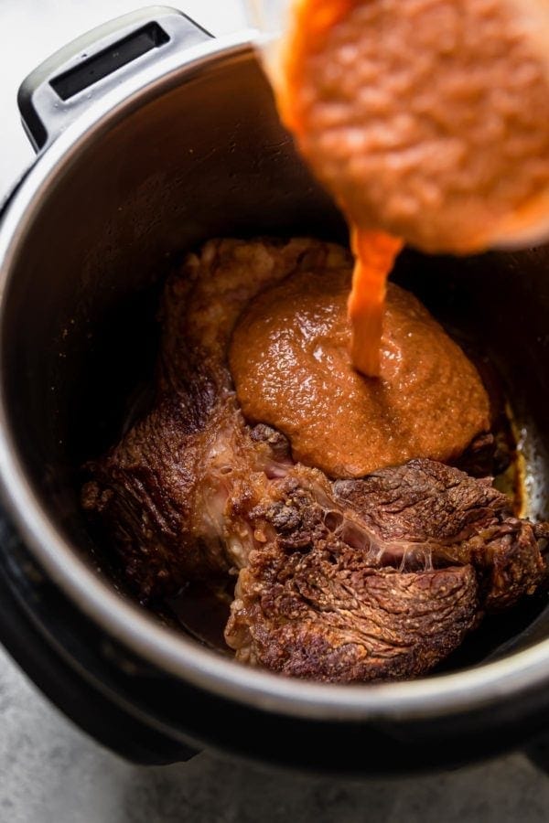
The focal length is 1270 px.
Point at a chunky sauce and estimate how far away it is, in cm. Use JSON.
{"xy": [343, 400], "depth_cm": 53.8}
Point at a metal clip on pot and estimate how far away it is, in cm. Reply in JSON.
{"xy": [100, 66], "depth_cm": 49.9}
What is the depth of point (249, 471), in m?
0.52
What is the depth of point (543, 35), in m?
0.41
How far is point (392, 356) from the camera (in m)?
0.55
